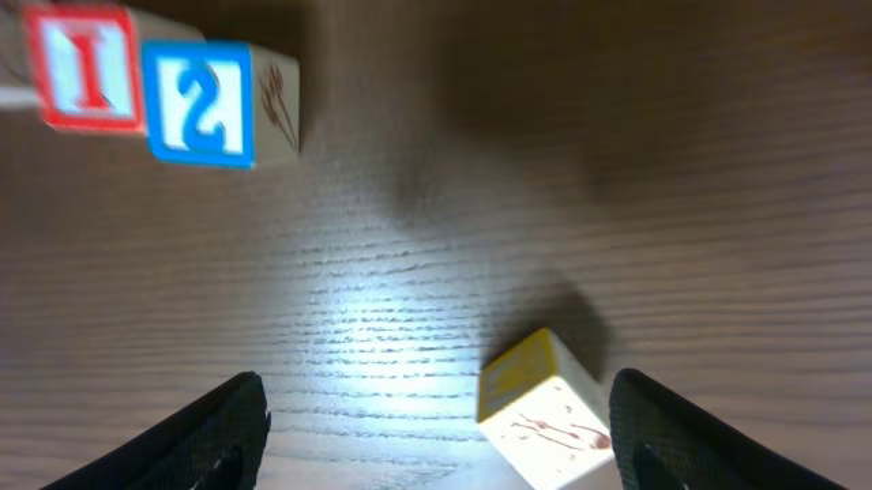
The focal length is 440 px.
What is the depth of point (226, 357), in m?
0.166
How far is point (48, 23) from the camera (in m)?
0.111
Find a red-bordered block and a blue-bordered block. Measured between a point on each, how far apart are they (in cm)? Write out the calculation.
Red-bordered block: pixel (83, 42), depth ≈ 11.1 cm
Blue-bordered block: pixel (198, 83), depth ≈ 10.9 cm
Offset across the image ≈ 3.2 cm
Depth offset = 11.1 - 10.9 = 0.2 cm
Straight-line distance = √(offset across the image² + depth offset²) = √(3.2² + 0.2²) = 3.2 cm
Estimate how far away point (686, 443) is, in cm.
6.5
